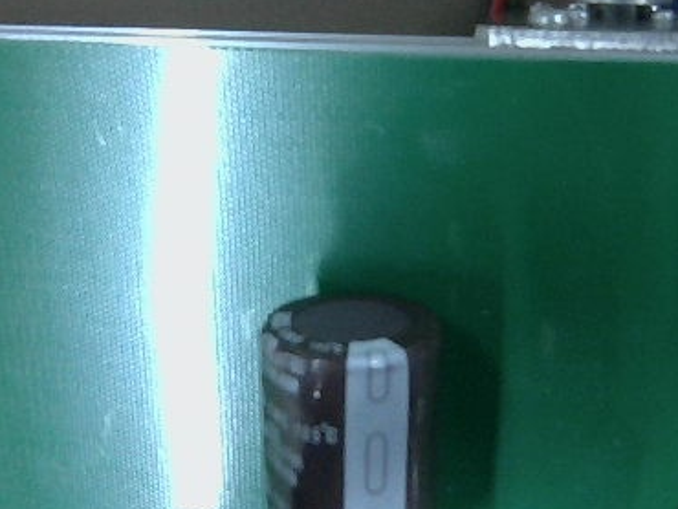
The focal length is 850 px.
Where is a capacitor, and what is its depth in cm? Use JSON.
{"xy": [350, 361], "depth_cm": 13.2}
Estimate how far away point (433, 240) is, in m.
0.151
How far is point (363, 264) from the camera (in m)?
0.155
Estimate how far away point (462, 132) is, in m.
0.145
